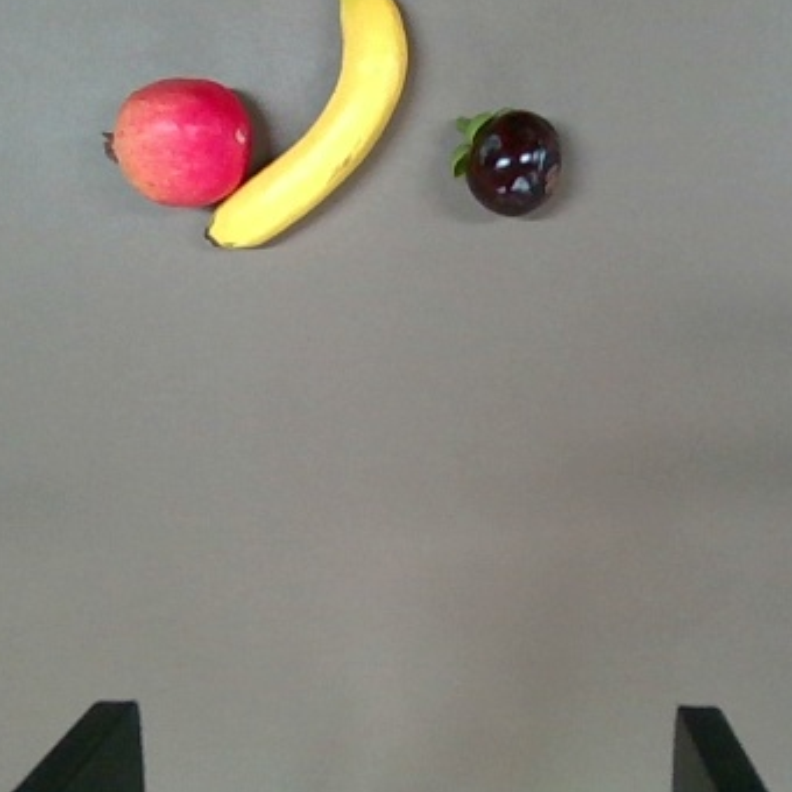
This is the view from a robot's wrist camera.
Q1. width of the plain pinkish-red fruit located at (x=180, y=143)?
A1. The plain pinkish-red fruit located at (x=180, y=143): about 8.1 cm.

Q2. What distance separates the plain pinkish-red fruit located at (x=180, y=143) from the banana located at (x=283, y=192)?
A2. Looks like 6.6 cm.

